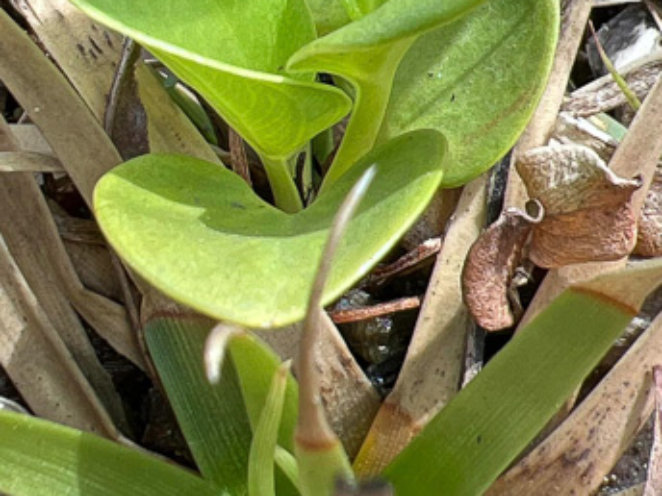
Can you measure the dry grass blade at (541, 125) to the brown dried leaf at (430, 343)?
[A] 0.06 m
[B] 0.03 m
B
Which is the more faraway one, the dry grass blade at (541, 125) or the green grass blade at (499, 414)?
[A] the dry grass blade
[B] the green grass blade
A
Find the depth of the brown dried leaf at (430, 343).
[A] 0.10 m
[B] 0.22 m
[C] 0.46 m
B
